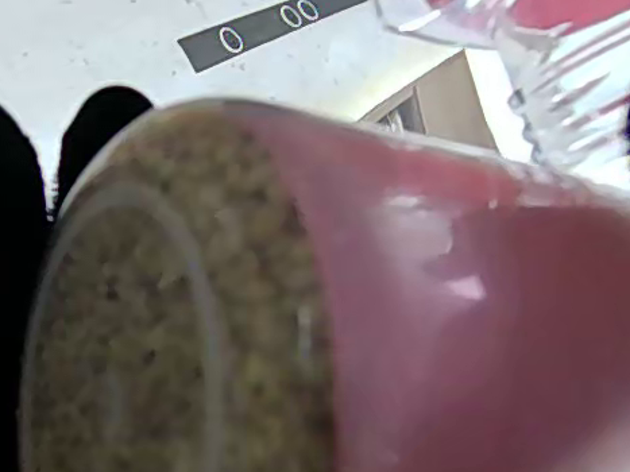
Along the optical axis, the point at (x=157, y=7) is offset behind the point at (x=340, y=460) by 0.62 metres.
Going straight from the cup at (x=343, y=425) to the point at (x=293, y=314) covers 0.01 metres.
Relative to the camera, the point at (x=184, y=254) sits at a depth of 0.07 metres.
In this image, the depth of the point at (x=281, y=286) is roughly 0.07 metres.
